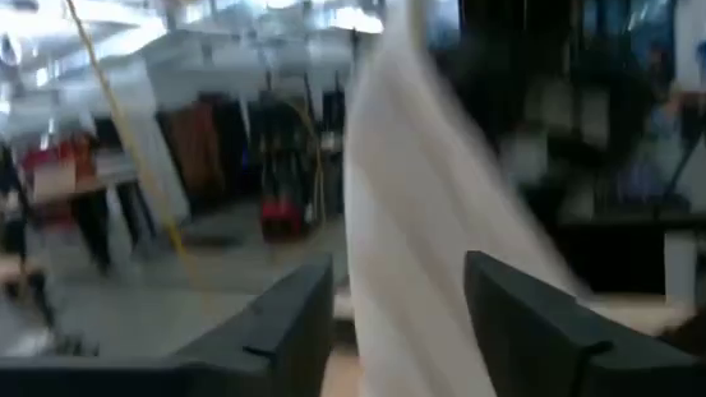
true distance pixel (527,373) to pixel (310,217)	16.2 feet
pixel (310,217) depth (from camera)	16.3 feet
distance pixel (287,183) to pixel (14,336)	9.8 feet
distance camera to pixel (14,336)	8.7 feet
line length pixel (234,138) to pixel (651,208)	16.0 feet
